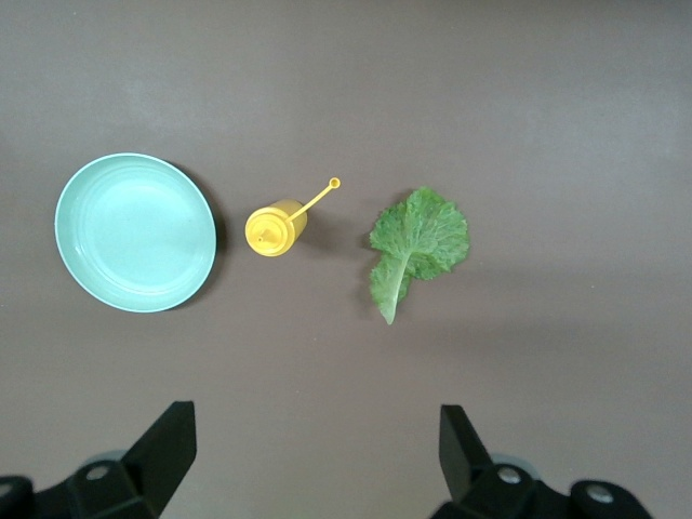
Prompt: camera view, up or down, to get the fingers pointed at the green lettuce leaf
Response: Up

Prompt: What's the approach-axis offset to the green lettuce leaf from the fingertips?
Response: 36.6 cm

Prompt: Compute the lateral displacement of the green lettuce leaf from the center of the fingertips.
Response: 10.1 cm right

